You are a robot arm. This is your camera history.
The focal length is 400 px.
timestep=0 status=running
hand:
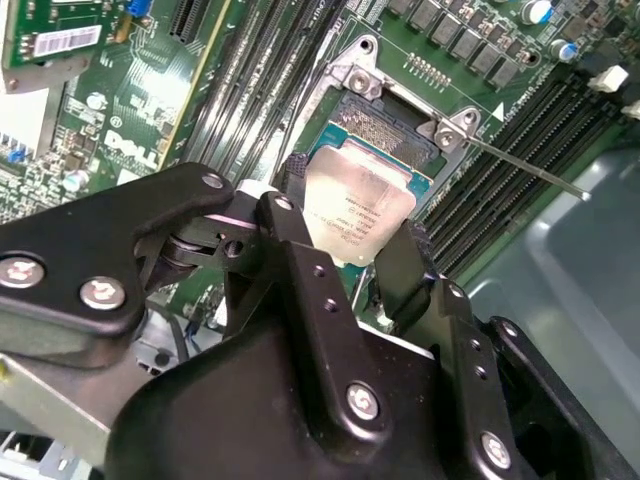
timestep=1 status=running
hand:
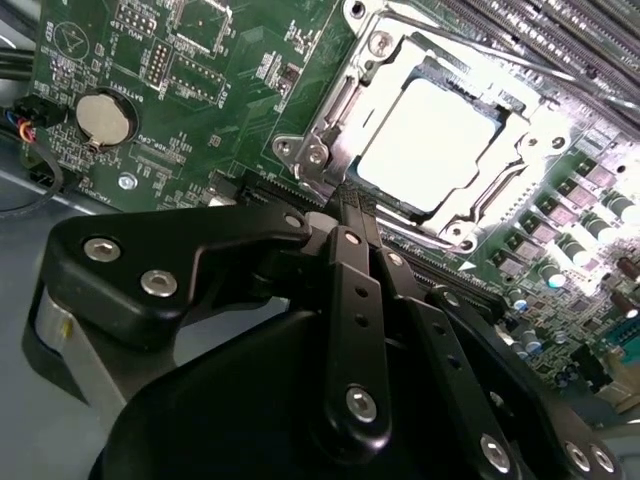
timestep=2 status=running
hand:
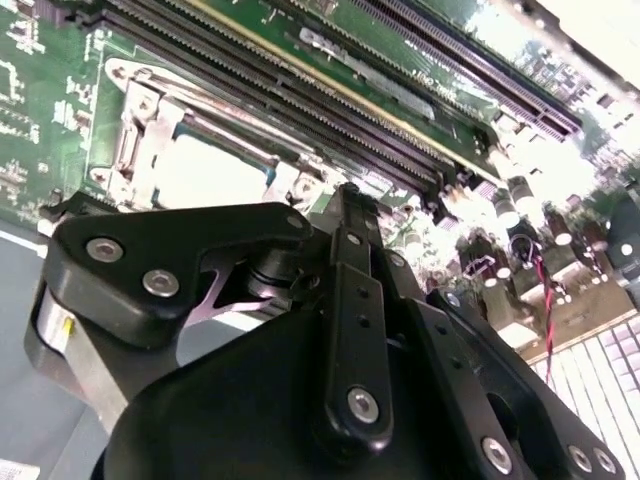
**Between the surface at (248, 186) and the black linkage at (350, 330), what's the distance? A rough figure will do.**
My estimate is 103mm.

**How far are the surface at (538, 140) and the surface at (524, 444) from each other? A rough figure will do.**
About 107mm.

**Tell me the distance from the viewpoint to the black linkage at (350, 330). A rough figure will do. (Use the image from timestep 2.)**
Close to 77mm.

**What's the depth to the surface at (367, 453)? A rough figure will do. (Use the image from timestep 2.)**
59mm or so.

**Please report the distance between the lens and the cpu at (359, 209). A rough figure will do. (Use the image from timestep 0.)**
Around 147mm.

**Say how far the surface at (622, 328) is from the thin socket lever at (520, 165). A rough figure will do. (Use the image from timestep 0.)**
It's about 79mm.

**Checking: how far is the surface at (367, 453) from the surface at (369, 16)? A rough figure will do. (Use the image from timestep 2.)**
Estimated: 119mm.

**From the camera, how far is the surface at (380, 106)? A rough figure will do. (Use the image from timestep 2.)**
110mm or so.

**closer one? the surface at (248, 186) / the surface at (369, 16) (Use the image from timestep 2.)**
Pretty sure it's the surface at (369, 16).

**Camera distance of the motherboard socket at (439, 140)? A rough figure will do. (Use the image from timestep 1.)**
Approximately 150mm.

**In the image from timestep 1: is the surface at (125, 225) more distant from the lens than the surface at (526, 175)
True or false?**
False.

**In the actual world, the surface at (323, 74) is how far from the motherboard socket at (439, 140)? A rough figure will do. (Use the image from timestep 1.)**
approx 50mm

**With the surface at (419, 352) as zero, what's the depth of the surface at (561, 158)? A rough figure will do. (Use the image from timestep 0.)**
By about 87mm.

